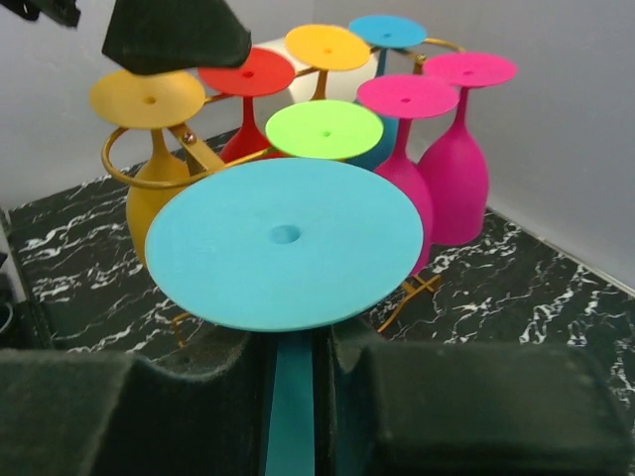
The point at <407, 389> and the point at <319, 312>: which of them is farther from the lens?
The point at <319, 312>
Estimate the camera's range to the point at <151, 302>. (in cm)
Around 55.7 cm
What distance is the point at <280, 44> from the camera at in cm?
Around 59.8 cm
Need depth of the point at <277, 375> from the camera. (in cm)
Around 10.5 cm
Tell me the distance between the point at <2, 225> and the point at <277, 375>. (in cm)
Around 77.6 cm
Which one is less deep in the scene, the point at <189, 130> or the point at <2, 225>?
The point at <189, 130>
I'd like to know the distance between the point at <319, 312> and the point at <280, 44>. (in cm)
Around 60.8 cm
